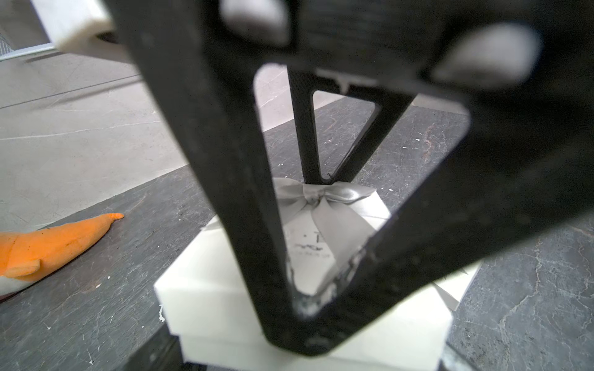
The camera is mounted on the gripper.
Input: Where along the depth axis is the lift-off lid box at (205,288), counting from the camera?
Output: 5.5 centimetres.
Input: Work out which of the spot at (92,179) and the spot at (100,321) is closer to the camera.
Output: The spot at (100,321).
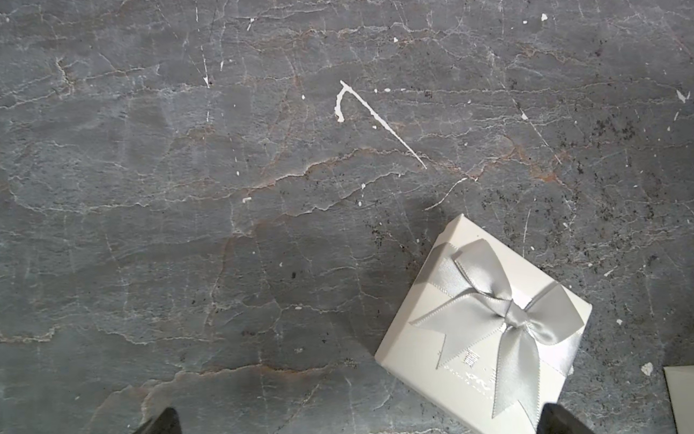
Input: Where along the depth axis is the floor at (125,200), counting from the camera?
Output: 18.5 centimetres.
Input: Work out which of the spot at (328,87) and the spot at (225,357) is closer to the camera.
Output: The spot at (225,357).
